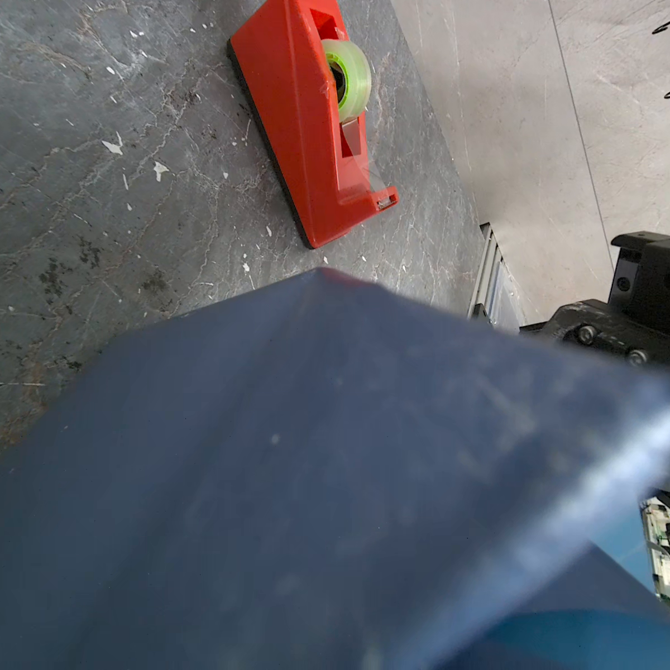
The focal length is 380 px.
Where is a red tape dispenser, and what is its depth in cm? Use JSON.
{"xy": [301, 66], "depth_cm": 24.8}
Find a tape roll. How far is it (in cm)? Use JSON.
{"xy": [349, 66], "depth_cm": 25.2}
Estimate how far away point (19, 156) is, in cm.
16.5
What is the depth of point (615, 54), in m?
0.529
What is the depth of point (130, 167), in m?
0.203
